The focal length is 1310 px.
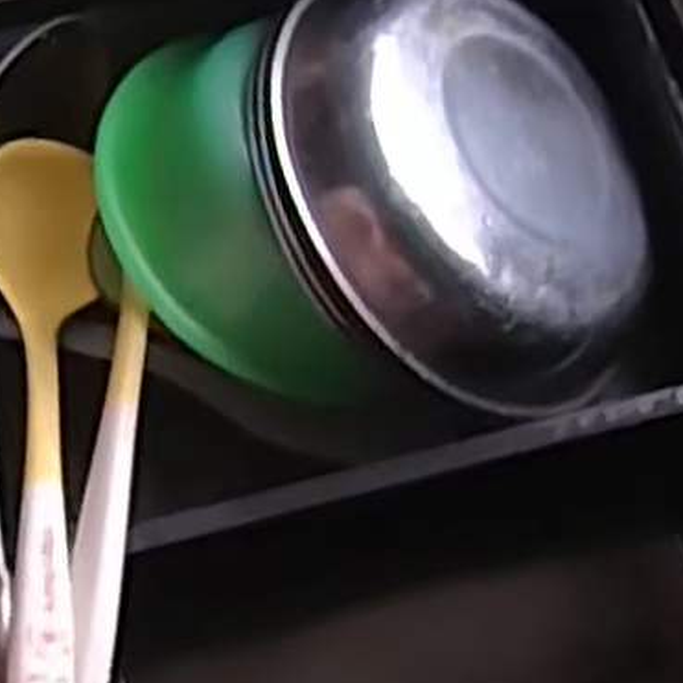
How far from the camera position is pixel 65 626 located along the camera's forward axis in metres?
0.474

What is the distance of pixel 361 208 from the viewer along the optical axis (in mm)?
545

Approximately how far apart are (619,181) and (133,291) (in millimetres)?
219

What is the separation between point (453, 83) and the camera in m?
0.536

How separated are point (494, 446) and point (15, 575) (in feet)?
0.636

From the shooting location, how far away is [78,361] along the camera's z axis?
59.9 centimetres

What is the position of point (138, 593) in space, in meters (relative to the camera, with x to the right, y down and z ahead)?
(-0.136, 0.168, 0.885)

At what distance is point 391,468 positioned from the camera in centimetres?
53.6

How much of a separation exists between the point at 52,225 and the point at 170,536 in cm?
18.3

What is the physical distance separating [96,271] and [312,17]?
0.152m

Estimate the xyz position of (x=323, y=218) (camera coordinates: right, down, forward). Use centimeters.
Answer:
(-0.8, -5.2, 55.2)

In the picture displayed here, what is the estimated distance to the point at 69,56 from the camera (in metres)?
0.598

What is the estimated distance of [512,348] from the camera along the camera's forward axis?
54.1 cm

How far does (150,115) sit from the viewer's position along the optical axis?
55.9 centimetres

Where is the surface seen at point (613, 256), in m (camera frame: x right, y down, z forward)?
(0.114, -0.037, 0.567)

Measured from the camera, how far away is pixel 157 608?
887mm

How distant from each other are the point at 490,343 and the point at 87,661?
0.655 feet
